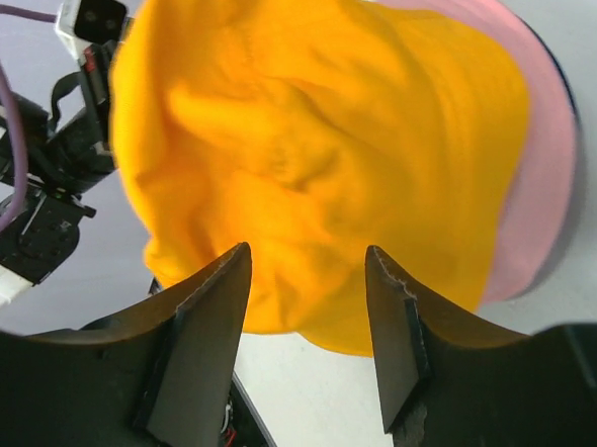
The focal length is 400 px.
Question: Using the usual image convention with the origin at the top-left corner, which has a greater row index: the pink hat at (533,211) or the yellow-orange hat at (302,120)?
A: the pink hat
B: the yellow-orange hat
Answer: A

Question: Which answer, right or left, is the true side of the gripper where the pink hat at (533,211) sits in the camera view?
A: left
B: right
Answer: B

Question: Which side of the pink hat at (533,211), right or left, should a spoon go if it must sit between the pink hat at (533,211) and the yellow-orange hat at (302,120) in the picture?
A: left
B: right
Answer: A

